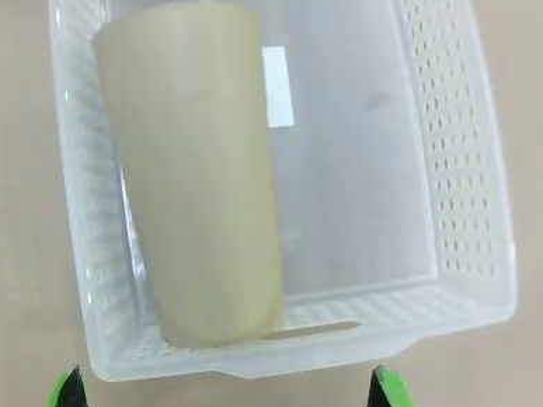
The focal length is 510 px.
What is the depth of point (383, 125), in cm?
30.0
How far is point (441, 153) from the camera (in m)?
0.280
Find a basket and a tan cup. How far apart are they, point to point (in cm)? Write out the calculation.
Basket: pixel (463, 164), depth ≈ 25.8 cm
Tan cup: pixel (195, 192), depth ≈ 23.0 cm
Offset in the image plane ≈ 14.6 cm
Depth offset = 25.8 − 23.0 = 2.8 cm
Total distance = √(offset in the image plane² + depth offset²) = √(14.6² + 2.8²) = 14.9 cm
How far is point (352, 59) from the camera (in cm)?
29.9
